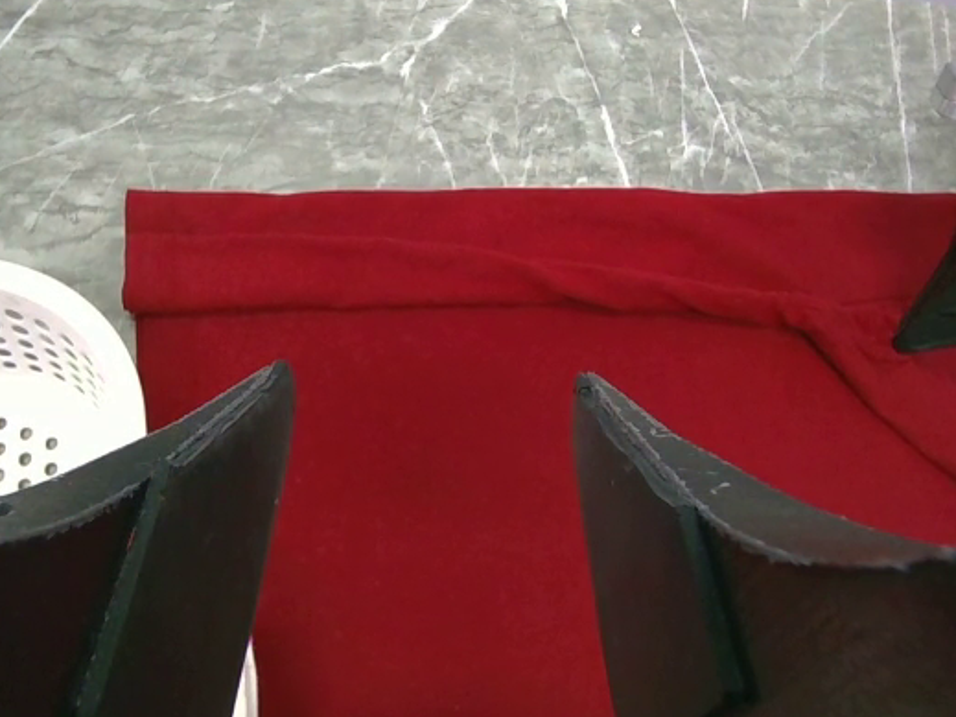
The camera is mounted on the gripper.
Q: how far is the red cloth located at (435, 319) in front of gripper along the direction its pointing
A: 0.170 m
